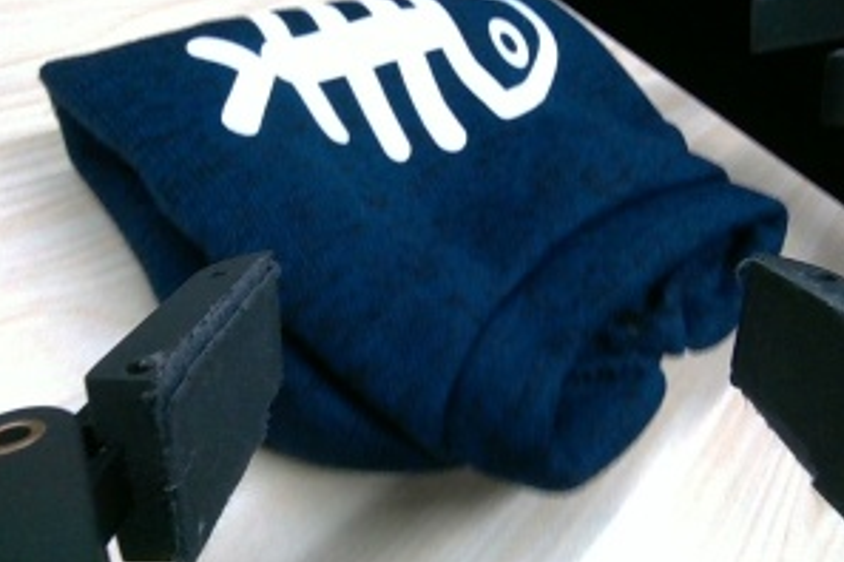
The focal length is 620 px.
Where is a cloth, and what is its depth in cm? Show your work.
Location: (422, 219)
Edge pixels: (193, 26), (641, 428)
Span in the image = sqrt((641 - 193)^2 + (428 - 26)^2) = 602 px
True span: about 16.1 cm
Distance = focal length * true span / span in the image = 620 * 16.1 / 602 = 16.6 cm
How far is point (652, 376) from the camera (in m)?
0.167
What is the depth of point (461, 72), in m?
0.208
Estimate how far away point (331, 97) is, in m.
0.181
